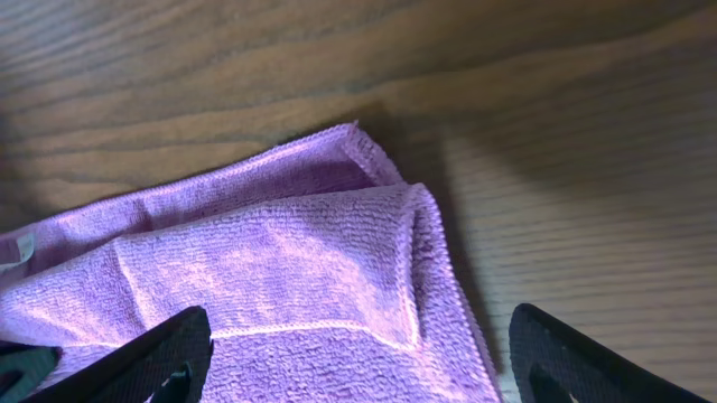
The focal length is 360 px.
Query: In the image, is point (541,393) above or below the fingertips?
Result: below
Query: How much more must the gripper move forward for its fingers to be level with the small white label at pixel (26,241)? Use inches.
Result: around 4.7 inches
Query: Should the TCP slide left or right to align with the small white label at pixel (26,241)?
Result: left
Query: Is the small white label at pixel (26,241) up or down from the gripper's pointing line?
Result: down
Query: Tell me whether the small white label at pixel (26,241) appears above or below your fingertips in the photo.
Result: above
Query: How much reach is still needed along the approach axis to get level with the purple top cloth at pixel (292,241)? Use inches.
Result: around 1.9 inches
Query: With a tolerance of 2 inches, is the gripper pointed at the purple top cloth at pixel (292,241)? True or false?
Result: true
